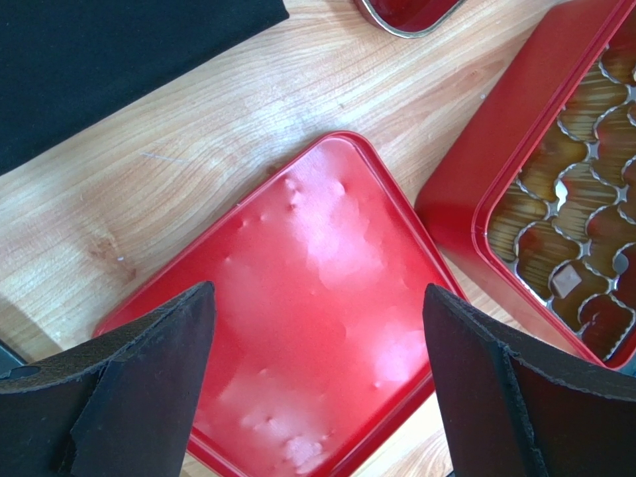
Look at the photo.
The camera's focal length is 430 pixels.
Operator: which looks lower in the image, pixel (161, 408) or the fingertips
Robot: pixel (161, 408)
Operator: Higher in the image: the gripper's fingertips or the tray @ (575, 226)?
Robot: the tray @ (575, 226)
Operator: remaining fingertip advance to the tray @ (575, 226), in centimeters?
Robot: 11.0 cm
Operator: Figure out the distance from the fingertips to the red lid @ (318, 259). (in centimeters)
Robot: 10.3 cm
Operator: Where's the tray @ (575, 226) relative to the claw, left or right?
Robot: right
